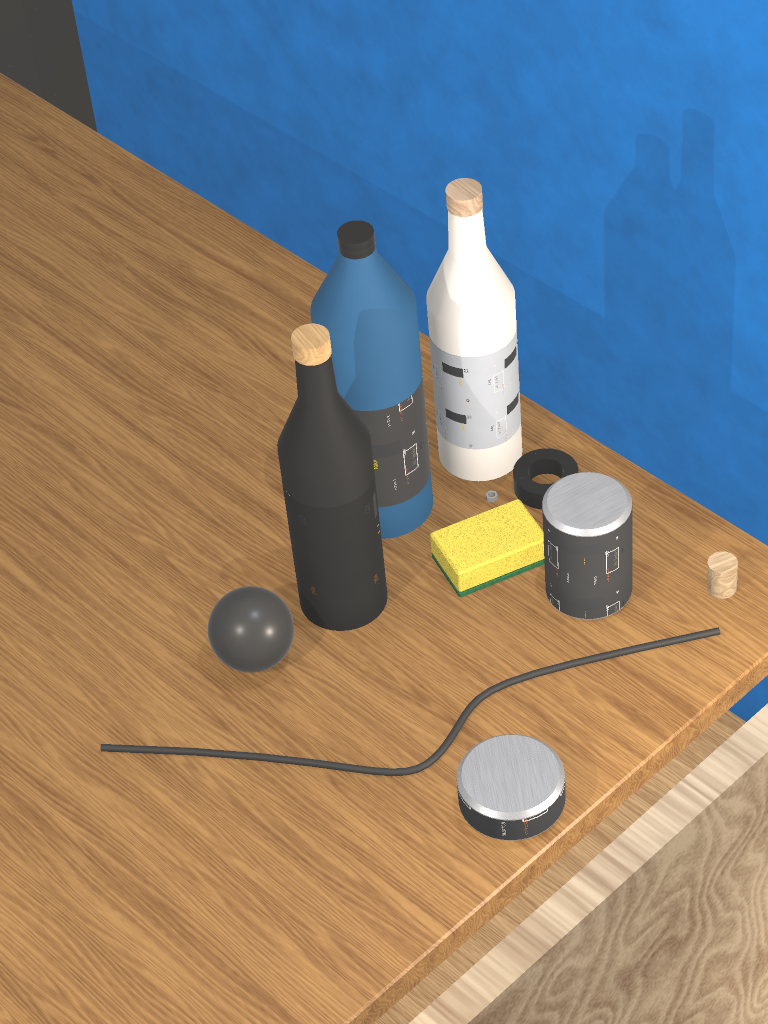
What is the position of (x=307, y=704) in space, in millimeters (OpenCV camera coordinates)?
(-63, 160, 2015)

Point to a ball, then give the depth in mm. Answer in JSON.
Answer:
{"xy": [250, 629], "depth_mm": 1993}

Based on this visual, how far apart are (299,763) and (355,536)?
19.1 centimetres

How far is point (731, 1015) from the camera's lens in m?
1.364

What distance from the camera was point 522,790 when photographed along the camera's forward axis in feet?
6.208

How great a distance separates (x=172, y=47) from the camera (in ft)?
9.895

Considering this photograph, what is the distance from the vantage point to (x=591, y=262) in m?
2.615

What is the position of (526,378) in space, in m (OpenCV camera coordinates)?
(0.166, -0.156, 2.839)

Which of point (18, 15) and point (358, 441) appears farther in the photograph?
point (18, 15)

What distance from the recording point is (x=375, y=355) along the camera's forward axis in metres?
1.988

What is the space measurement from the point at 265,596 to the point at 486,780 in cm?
25.2

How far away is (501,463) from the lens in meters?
2.174

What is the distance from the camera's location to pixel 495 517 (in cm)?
210.6

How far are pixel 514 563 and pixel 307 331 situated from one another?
32.2 cm

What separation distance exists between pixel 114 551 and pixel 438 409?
31.3cm

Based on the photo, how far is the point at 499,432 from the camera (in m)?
2.146

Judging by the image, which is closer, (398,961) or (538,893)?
(398,961)

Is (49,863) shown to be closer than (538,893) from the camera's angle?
Yes
